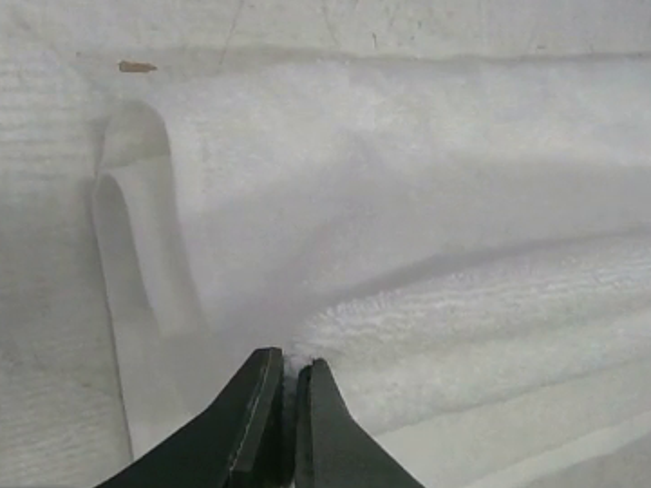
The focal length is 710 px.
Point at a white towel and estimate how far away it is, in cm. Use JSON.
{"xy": [480, 235], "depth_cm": 29.0}
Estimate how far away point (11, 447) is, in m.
0.233
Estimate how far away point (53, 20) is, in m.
0.223
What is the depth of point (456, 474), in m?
0.323
